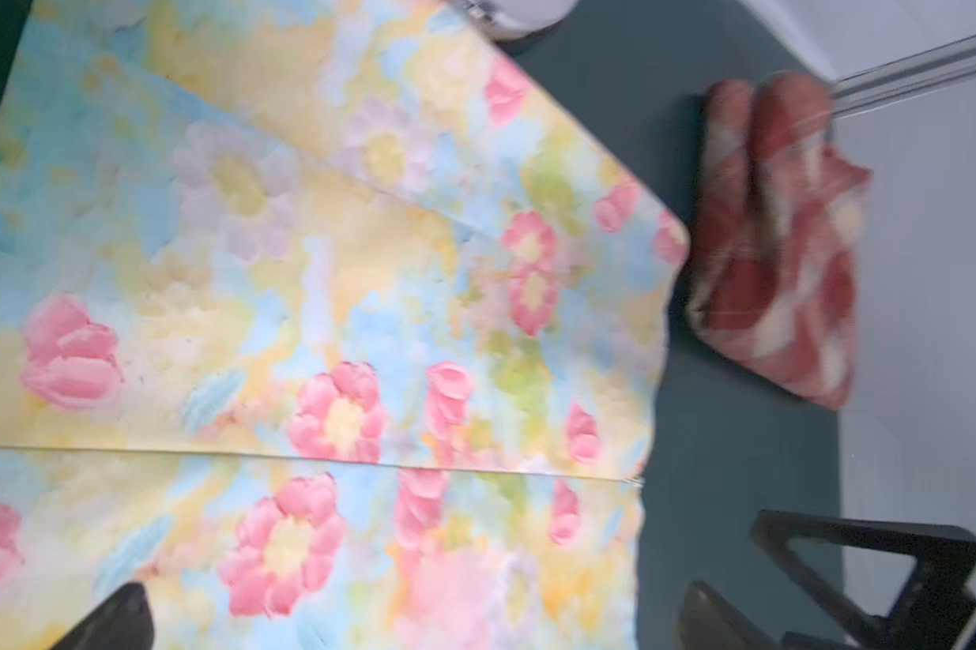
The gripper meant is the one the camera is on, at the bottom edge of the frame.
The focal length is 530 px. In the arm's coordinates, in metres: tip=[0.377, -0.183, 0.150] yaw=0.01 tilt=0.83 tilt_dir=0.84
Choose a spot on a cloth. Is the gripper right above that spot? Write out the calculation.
Cloth: pixel (289, 358)
Where the gripper would land: (211, 500)
Offset right in the image ≈ 0.027 m
Offset up in the image ≈ 0.049 m
Image right, in the arm's axes = (cos(yaw), sin(yaw)) = (cos(0.01), sin(0.01)) = (1.000, 0.010)
Image up, in the arm's axes = (-sin(yaw), cos(yaw)) = (-0.010, 1.000)
Move = offset right × image right + offset up × image up = 0.027 × (1.000, 0.010) + 0.049 × (-0.010, 1.000) = (0.027, 0.049) m
Goal = tip + move = (0.377, -0.183) + (0.027, 0.049) = (0.404, -0.134) m
Distance to move = √(0.027² + 0.049²) = 0.056 m
Lined up (within 0.02 m)? 0.056 ≥ 0.02, so no
